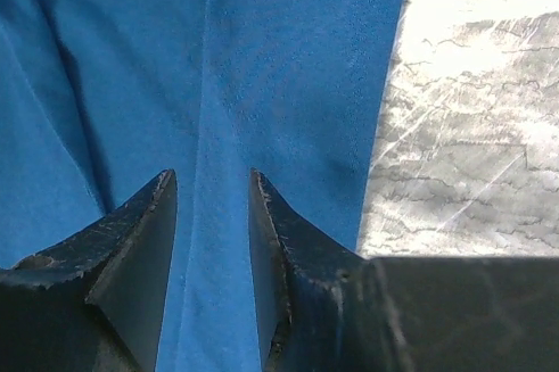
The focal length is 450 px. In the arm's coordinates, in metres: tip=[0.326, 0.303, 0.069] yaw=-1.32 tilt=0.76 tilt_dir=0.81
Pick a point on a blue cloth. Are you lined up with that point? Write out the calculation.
Blue cloth: at (186, 14)
Going straight down, the gripper lands at: (265, 145)
Offset right in the picture: about -0.039 m
Offset up in the picture: about 0.053 m
Picture right, in the arm's axes = (cos(yaw), sin(yaw)) = (cos(-1.32), sin(-1.32)) = (0.248, -0.969)
Picture up, in the arm's axes = (-sin(yaw), cos(yaw)) = (0.969, 0.248)
Move = offset right * picture right + offset up * picture up = -0.039 * (0.248, -0.969) + 0.053 * (0.969, 0.248) = (0.042, 0.051) m
New position = tip + move = (0.326, 0.303) + (0.042, 0.051) = (0.368, 0.354) m
Distance to move = sqrt(0.042^2 + 0.051^2) = 0.066 m
Lined up (within 0.02 m)? 0.066 >= 0.02, so no
